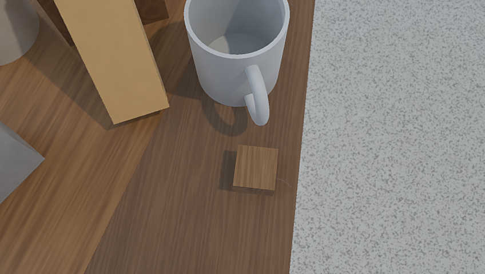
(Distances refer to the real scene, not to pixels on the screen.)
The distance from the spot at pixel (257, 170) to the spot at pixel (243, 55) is 90 mm.
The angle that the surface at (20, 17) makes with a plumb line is 1°.
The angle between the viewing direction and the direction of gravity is 19°.
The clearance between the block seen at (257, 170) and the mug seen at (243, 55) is 16 mm.
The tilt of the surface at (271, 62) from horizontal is 89°.
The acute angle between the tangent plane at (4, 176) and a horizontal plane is 90°.
